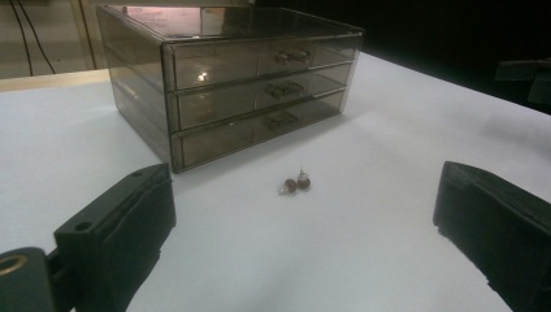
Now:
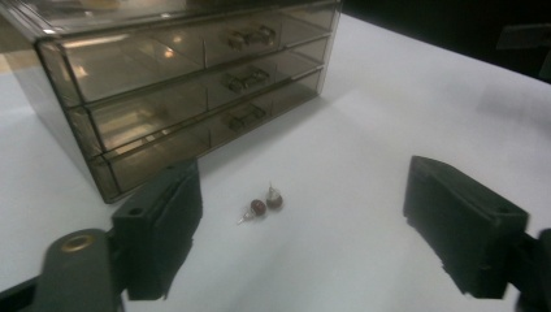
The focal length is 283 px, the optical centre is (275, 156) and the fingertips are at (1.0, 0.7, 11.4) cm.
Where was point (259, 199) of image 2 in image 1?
[291, 178]
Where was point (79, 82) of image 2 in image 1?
[177, 75]
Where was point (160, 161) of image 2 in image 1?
[212, 148]
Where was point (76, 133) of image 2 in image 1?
[168, 111]
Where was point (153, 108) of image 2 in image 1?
[215, 103]
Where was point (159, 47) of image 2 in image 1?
[228, 56]
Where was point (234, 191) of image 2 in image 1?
[271, 174]
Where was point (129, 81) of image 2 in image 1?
[205, 79]
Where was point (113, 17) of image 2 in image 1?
[202, 34]
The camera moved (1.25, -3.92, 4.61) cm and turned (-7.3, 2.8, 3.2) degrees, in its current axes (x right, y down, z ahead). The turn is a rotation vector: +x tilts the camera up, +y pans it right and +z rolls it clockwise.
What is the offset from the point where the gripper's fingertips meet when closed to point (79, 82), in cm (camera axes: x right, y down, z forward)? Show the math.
Same point in image 1: (177, 75)
Lens distortion: small
Without the rotation = (177, 75) rotated by (7.3, -2.8, -3.2) degrees = (151, 39)
Parallax in x = 151 − 79 = 72 px
Pixels from centre = 151 − 275 = -124 px
Depth = (focal length × move right − pixels from centre × move ahead) ÷ parallax = (283 × 1.25 − (-124) × 4.61) ÷ 72 = (353.75 − (-571.64)) ÷ 72 = 925.39 ÷ 72 = 12.9 cm
Right of the camera = (x − centre x) × depth ÷ focal length = (79 − 275) × 12.9 ÷ 283 = -8.9 cm
Down from the camera = (y − centre y) × depth ÷ focal length = (82 − 156) × 12.9 ÷ 283 = -3.4 cm
From the fingertips = (right, down, depth) − fingertips = (-8.9, -3.4, 12.9) − (1.0, 0.7, 11.4) = (-9.9, -4.1, 1.5) cm
Between the fingers? no
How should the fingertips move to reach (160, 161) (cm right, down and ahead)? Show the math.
Same point in image 1: (212, 148)
Lens distortion: small
Without the rotation = (212, 148) rotated by (7.3, -2.8, -3.2) degrees = (195, 115)
Parallax in y = 115 − 161 = -46 px
Pixels from centre = 115 − 156 = -41 px
Depth = (focal length × move down − pixels from centre × move ahead) ÷ parallax = (283 × (-3.92) − (-41) × 4.61) ÷ (-46) = (-1109.36 − (-189.01)) ÷ (-46) = -920.35 ÷ (-46) = 20.0 cm
Right of the camera = (x − centre x) × depth ÷ focal length = (160 − 275) × 20.0 ÷ 283 = -8.1 cm
Down from the camera = (y − centre y) × depth ÷ focal length = (161 − 156) × 20.0 ÷ 283 = 0.4 cm
From the fingertips = (right, down, depth) − fingertips = (-8.1, 0.4, 20.0) − (1.0, 0.7, 11.4) = (-9.1, -0.3, 8.6) cm
Between the fingers? no
